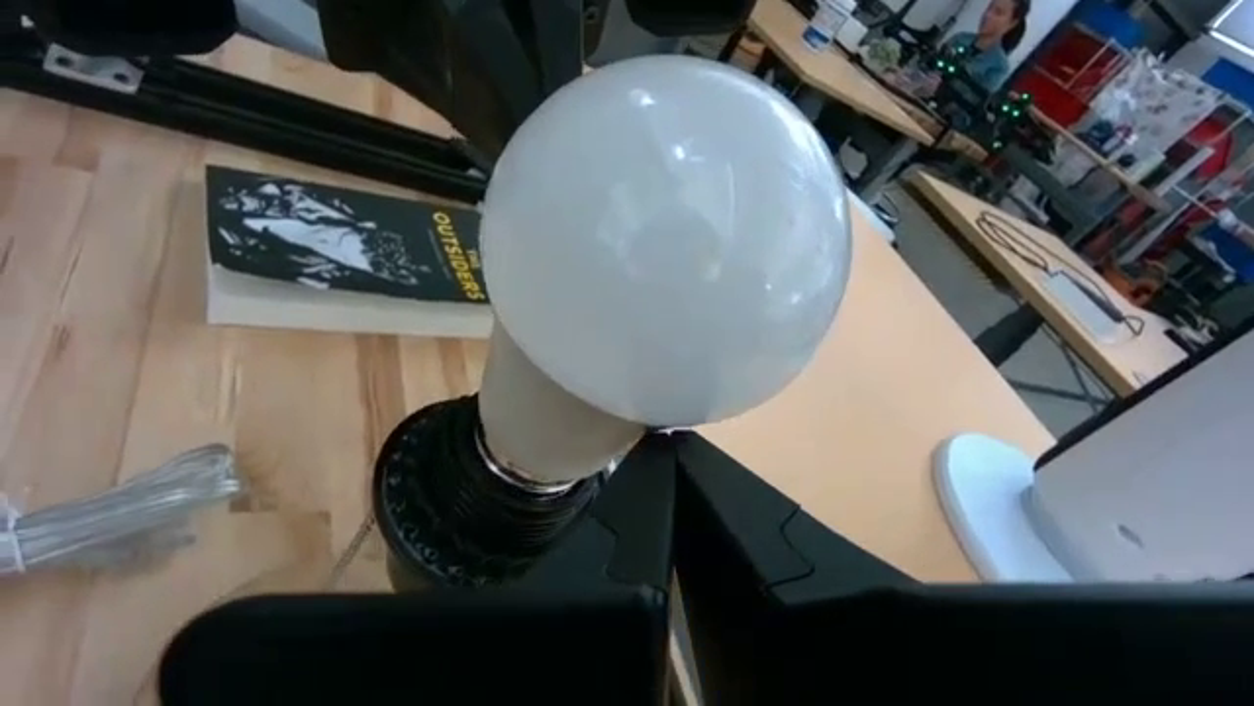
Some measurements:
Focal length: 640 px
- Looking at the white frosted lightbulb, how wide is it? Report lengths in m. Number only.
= 0.061
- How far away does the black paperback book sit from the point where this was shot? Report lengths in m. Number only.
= 0.421
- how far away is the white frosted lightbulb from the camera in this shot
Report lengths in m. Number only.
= 0.095
